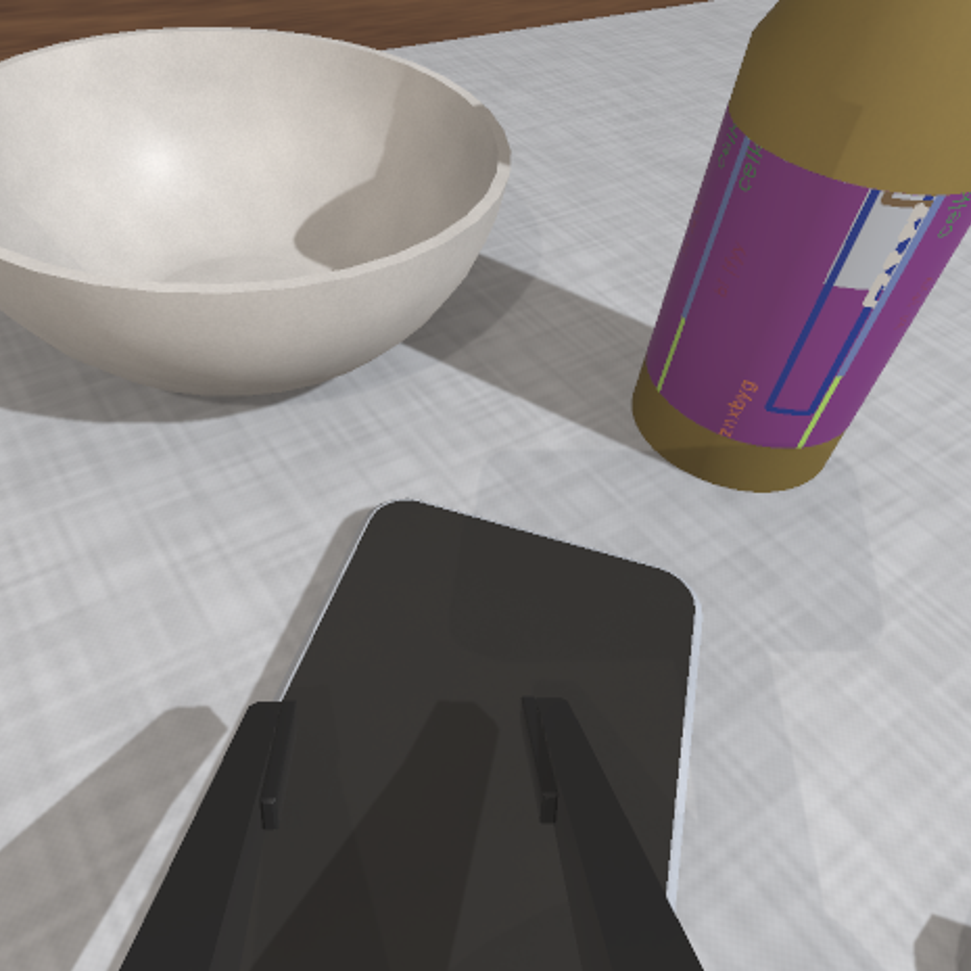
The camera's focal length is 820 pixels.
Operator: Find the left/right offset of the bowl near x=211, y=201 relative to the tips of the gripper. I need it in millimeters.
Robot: 59 mm to the left.
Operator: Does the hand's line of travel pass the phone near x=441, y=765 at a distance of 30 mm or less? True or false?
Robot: True.
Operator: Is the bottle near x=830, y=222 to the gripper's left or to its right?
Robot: Right.
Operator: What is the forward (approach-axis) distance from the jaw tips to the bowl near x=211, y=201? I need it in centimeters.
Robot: 15.9 cm.
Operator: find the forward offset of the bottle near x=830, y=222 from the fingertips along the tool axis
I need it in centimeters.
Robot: 4.7 cm.
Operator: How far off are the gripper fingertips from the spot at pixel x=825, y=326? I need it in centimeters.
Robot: 11.2 cm.
